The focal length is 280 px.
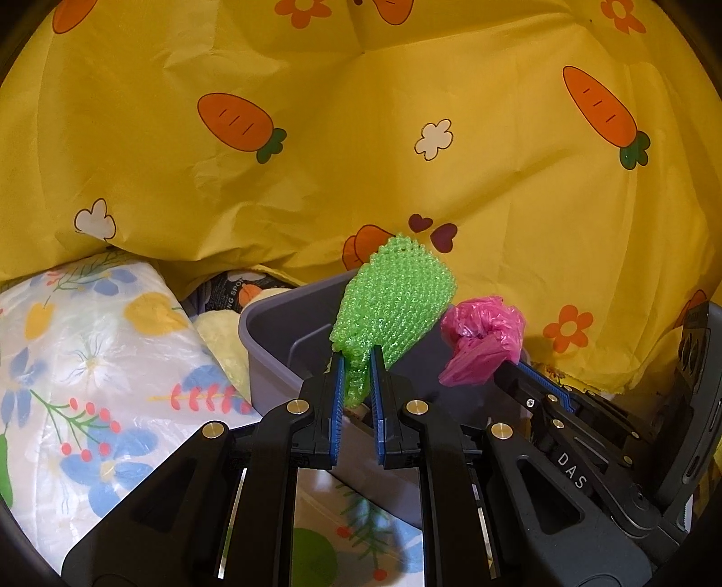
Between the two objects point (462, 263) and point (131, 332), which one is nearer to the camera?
point (131, 332)

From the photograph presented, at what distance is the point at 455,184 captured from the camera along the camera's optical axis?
0.351m

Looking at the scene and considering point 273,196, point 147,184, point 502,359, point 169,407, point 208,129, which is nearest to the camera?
point 502,359

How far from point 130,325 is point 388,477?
27.7 cm

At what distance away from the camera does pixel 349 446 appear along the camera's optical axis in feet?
0.497

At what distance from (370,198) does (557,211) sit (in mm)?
292

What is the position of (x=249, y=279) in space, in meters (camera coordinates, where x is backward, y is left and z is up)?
(-0.482, 0.199, 0.016)

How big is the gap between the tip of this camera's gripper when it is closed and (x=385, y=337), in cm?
1.9

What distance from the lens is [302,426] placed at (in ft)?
0.236

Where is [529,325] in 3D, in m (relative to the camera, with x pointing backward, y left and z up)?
(-0.367, -0.268, -0.058)

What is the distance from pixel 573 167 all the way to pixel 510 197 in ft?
0.359

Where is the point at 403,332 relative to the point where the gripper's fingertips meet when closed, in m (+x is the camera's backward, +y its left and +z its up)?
(-0.015, -0.025, 0.011)

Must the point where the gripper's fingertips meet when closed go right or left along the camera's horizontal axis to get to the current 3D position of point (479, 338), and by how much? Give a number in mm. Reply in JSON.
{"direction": "right", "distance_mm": 79}

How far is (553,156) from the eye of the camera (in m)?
0.268

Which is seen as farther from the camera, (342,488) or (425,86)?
(425,86)

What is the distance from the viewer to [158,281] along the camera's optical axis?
285 millimetres

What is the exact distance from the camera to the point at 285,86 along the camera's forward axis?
33.3cm

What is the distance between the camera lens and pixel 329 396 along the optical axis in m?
0.086

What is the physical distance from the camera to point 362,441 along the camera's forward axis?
142 millimetres

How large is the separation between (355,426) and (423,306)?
0.079 metres

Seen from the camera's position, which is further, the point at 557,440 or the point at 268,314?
the point at 268,314

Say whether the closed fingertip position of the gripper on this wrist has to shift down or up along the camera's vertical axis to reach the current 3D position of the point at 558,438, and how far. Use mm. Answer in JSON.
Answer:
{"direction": "down", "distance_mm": 31}

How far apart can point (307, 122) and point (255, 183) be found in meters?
0.137

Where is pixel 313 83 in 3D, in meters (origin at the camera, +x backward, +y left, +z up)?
(-0.355, 0.071, 0.335)

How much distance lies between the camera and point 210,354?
0.244 meters

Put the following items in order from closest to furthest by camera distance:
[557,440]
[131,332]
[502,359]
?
[557,440]
[502,359]
[131,332]

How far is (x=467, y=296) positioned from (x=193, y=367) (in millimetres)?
395
